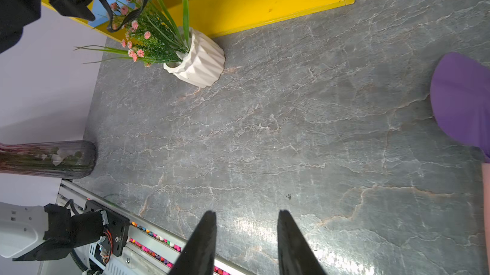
Q: Left or right of the claw is the purple spade at [476, 101]?
A: Right.
Q: With 0.05 m more along my pointing direction, would I still be short of the purple spade at [476, 101]? Write 1 for yes and 0 for no.
A: 1
